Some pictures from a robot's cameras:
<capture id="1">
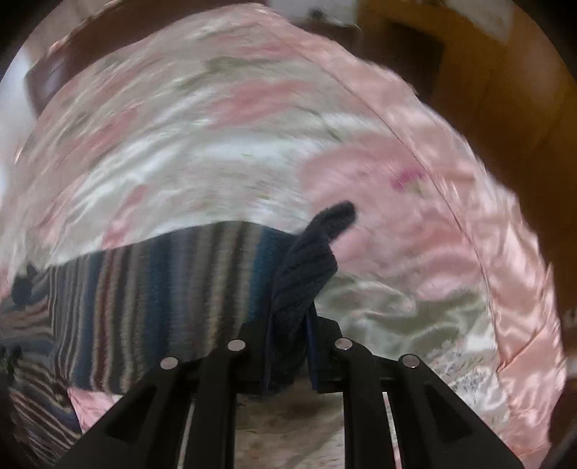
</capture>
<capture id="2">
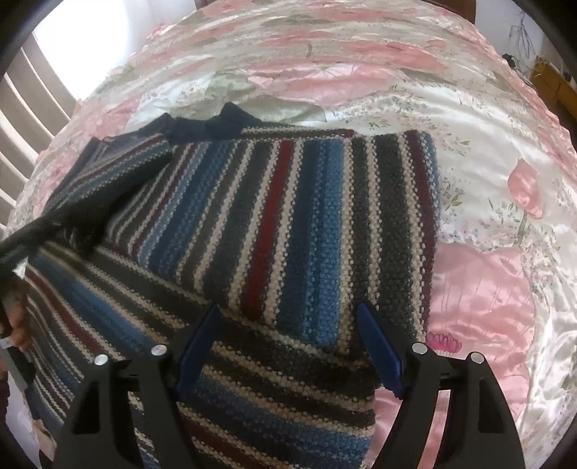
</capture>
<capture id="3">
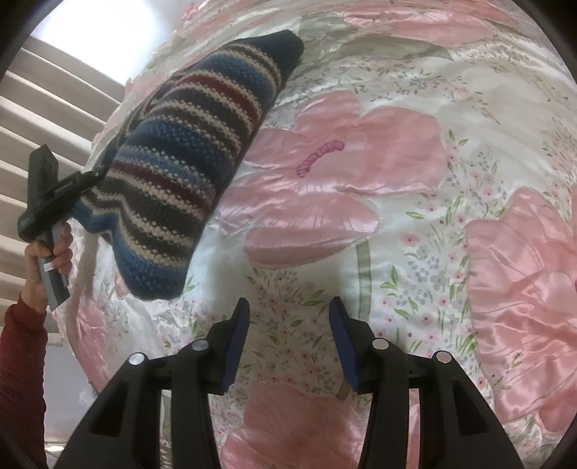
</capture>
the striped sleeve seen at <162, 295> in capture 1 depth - 158 mm.
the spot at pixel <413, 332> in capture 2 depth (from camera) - 94 mm.
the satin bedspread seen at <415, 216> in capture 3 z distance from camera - 112 mm.
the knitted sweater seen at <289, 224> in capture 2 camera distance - 153 mm.
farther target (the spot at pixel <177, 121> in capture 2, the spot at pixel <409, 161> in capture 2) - The spot at pixel <177, 121> in capture 2.
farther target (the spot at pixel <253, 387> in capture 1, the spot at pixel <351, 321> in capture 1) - The spot at pixel <351, 321> in capture 1.
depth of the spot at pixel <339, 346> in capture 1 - 73 mm.
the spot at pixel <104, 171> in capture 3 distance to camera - 218 mm.
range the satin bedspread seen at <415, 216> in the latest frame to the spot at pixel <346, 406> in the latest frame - 115 mm.
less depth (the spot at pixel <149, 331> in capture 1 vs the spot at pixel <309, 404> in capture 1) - The spot at pixel <309, 404> in capture 1.
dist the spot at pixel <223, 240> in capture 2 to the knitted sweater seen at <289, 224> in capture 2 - 49 mm.
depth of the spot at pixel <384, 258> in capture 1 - 157 mm.
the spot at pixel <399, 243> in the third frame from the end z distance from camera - 161 mm.
